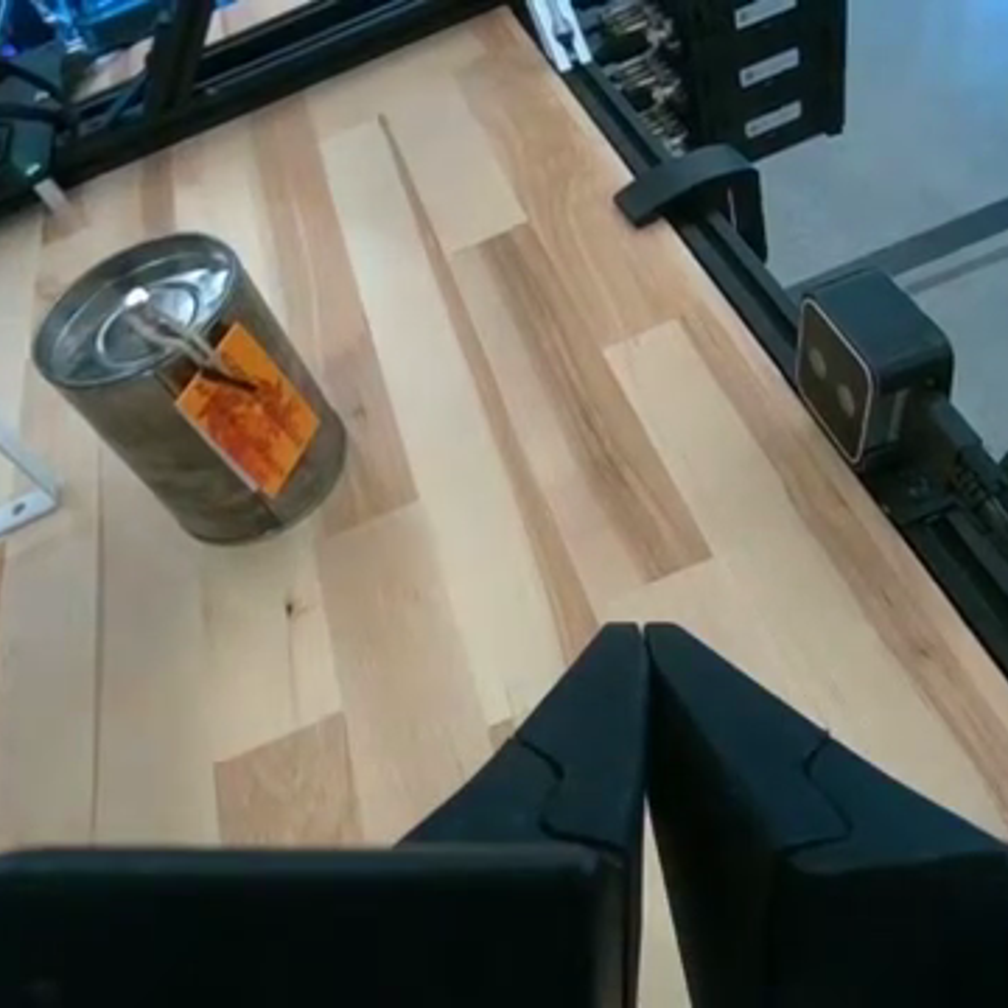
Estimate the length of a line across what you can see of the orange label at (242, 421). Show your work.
True size ≈ 3.5 cm
Edge pixels: (217, 447), (286, 378)
Size in the image = √((286 - 217)² + (447 - 378)²) = 98 px
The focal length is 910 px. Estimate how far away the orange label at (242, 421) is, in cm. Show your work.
Depth = focal length · true size / size in the image = 910 · 3.5 / 98 = 32.5 cm
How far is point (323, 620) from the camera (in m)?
0.333
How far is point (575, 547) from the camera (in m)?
0.324
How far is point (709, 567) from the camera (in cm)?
30.5
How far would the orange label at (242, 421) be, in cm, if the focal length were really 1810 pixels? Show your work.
Depth = focal length · true size / size in the image = 1810 · 3.5 / 98 = 64.6 cm
